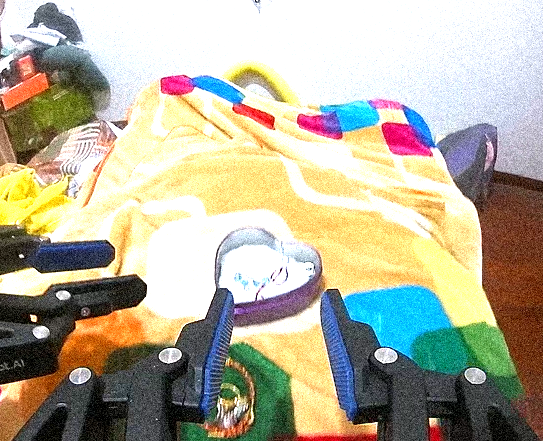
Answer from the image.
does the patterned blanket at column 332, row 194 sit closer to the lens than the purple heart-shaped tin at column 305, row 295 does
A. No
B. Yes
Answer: A
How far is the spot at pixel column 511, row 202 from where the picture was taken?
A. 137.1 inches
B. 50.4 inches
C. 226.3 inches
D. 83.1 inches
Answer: B
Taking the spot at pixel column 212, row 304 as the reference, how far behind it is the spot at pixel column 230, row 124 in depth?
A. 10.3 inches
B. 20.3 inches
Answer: B
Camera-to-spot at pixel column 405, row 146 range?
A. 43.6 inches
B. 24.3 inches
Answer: B
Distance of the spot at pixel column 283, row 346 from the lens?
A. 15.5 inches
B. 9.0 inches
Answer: B
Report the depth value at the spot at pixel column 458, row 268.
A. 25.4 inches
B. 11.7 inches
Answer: B
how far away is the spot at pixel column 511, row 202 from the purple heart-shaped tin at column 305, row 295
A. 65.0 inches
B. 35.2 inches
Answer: A
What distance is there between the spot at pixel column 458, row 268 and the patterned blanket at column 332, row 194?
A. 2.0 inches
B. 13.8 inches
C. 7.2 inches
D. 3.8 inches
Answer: C
